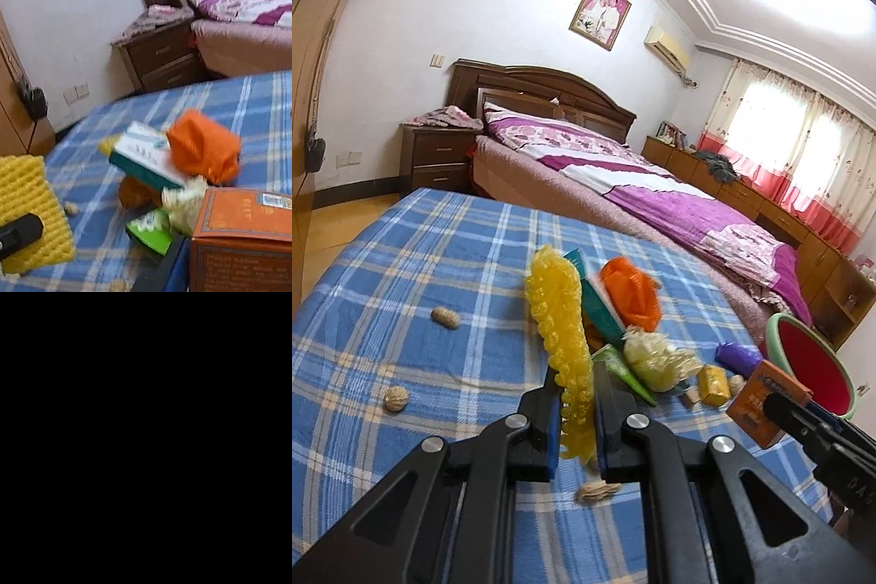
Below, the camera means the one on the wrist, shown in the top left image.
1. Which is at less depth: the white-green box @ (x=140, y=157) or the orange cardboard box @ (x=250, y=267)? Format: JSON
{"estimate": "orange cardboard box"}
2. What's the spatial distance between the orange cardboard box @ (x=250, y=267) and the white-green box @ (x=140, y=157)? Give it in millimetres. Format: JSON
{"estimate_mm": 190}
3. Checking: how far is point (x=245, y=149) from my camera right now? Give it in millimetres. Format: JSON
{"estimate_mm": 318}
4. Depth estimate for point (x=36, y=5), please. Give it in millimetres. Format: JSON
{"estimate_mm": 1817}
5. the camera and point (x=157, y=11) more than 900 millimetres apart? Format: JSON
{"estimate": true}
